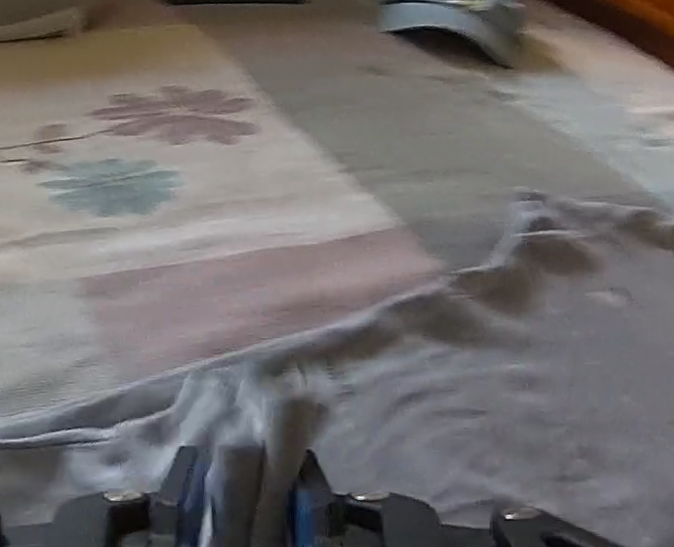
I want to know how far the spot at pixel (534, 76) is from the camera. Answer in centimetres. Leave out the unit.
69.7
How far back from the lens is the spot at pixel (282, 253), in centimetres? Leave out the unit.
33.1
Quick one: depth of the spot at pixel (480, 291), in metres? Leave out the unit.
0.321
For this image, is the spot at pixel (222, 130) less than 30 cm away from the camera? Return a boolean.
false
